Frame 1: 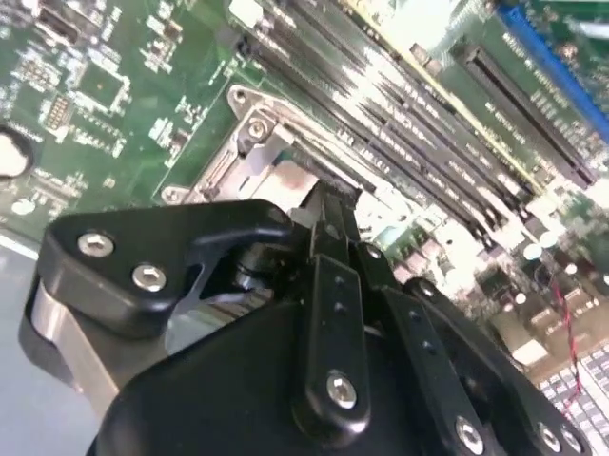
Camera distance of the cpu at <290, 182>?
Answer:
167mm
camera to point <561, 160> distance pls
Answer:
167mm
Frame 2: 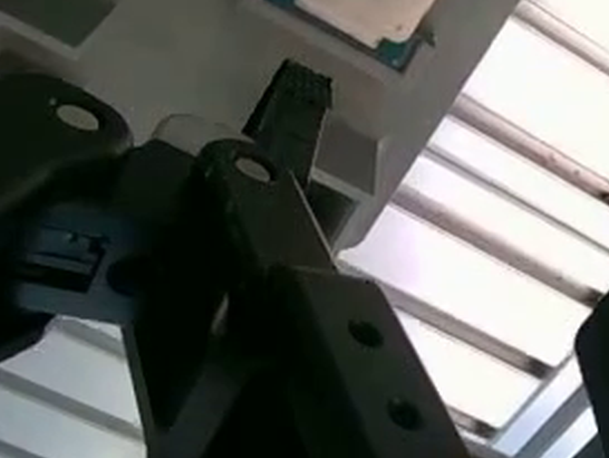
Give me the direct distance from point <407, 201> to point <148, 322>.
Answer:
214mm
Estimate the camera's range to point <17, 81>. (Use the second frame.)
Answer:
110mm
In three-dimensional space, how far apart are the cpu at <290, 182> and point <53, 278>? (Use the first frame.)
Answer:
110mm
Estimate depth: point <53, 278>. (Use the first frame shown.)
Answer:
69mm
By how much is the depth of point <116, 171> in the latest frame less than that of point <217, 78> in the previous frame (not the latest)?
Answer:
40mm
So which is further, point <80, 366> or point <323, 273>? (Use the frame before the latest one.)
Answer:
Point <323, 273>
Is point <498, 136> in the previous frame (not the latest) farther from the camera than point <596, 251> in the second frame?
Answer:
No
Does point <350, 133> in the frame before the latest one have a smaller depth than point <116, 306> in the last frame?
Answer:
No
